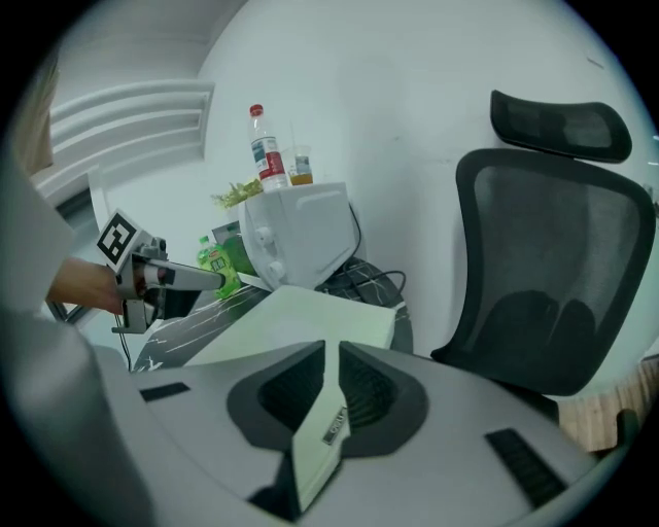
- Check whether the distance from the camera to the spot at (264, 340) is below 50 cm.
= yes
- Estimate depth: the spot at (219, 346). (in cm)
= 20.0
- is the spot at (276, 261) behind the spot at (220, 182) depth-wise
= no
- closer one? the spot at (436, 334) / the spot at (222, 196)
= spot at (222, 196)
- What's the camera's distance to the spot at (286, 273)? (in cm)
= 32.1
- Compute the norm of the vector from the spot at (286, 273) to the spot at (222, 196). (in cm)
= 38.3
